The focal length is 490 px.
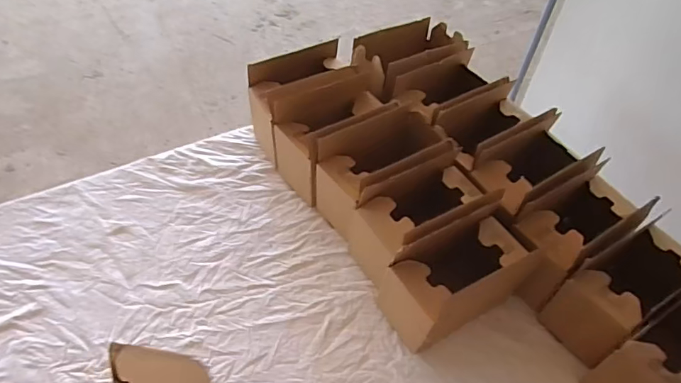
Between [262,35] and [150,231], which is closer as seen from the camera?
[150,231]

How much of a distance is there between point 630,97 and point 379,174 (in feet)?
2.635

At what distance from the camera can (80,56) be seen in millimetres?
2263

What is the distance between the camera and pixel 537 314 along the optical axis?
805mm

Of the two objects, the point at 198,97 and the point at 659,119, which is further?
the point at 198,97

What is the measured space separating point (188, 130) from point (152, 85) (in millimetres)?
312

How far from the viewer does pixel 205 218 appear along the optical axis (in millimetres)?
886

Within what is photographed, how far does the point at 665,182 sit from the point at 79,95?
2.198 meters

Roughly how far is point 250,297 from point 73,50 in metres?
2.019

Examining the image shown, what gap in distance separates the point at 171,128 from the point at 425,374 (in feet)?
5.596

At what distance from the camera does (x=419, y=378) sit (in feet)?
2.414

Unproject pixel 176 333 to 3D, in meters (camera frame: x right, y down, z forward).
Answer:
(-0.251, 0.218, 0.749)

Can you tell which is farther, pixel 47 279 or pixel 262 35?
pixel 262 35

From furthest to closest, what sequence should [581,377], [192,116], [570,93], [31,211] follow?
1. [192,116]
2. [570,93]
3. [31,211]
4. [581,377]

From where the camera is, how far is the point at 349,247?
0.860m

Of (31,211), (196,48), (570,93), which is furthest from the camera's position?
(196,48)

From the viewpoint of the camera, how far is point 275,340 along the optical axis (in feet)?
2.483

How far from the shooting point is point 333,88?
890 mm

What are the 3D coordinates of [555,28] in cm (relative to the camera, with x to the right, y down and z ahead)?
(52.3, -39.7, 119.0)

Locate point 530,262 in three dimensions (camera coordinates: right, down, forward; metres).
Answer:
(0.277, 0.104, 0.714)

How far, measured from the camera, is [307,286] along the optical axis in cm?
80.8

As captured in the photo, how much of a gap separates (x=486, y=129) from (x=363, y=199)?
314 millimetres

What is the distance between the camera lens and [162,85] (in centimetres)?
220.8
